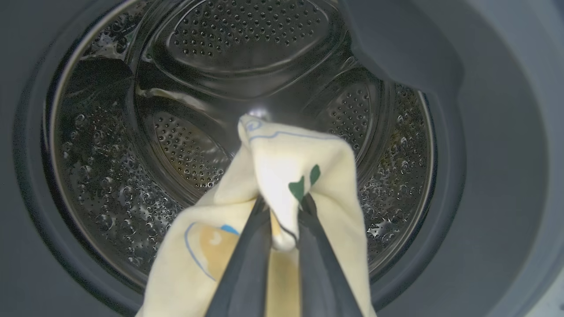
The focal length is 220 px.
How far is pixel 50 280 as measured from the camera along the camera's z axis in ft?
0.492

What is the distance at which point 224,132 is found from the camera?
0.433 meters

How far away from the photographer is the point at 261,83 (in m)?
0.398

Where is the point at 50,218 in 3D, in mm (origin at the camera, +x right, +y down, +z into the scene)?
(-180, 52, 160)

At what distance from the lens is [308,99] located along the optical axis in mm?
418

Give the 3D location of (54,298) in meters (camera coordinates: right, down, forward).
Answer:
(-0.167, 0.109, 0.148)

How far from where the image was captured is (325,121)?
437 millimetres

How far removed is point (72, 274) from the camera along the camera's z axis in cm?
17.0

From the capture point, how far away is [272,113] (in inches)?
16.77

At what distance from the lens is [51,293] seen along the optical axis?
148 millimetres

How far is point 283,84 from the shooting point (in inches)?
15.81

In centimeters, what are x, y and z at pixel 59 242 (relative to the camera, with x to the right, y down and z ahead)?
(-17.9, 7.4, 16.6)
